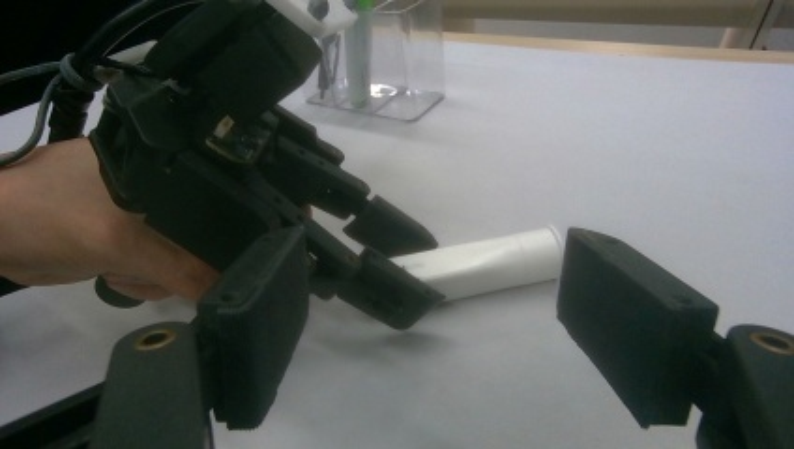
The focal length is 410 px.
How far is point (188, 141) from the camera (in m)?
0.13
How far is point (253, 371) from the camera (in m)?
0.07
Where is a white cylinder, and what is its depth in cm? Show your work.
Position in the image: (472, 268)
Opposite edges: (474, 241), (484, 293)
Apparent size = √((484 - 474)² + (293 - 241)²) = 53 px
Real size ≈ 2.4 cm
Distance = focal length × real size / apparent size = 410 × 2.4 / 53 = 18.6 cm
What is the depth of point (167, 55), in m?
0.12
